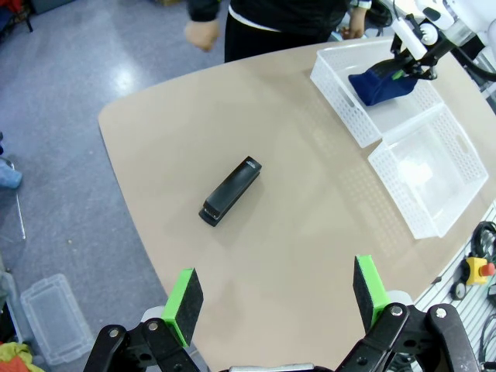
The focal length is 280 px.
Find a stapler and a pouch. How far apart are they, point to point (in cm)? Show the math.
Stapler: at (231, 191), depth ≈ 39.4 cm
Pouch: at (379, 87), depth ≈ 49.2 cm
Offset in the image plane ≈ 35.2 cm
Depth offset = 49.2 - 39.4 = 9.8 cm
Total distance = sqrt(offset in the image plane^2 + depth offset^2) = sqrt(35.2^2 + 9.8^2) = 36.5 cm
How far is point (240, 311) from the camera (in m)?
0.390
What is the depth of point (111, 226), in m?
1.252
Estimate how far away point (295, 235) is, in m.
0.447
